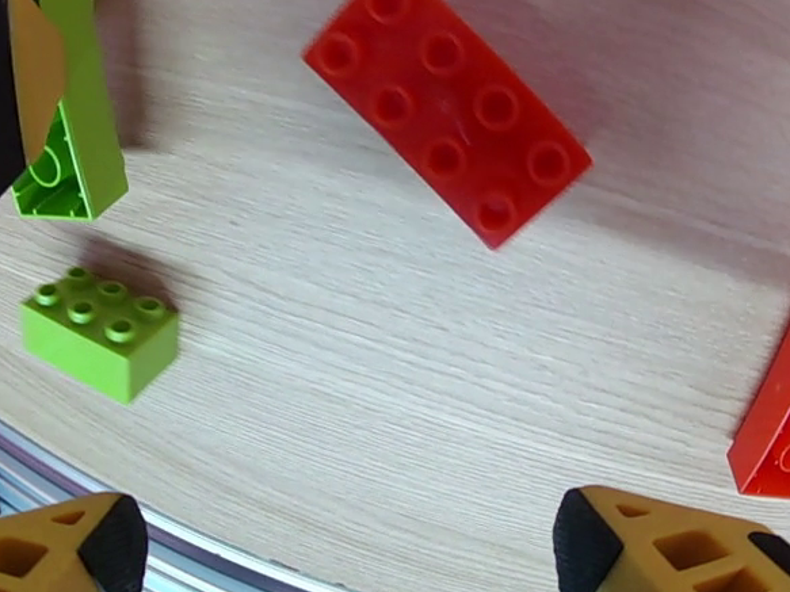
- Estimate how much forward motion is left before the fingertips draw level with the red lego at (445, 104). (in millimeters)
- Roughly 61 mm ahead of the tips.
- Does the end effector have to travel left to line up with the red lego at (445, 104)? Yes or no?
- no
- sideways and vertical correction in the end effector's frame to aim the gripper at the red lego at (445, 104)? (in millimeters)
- It's 20 mm right and 57 mm up in the gripper's frame.
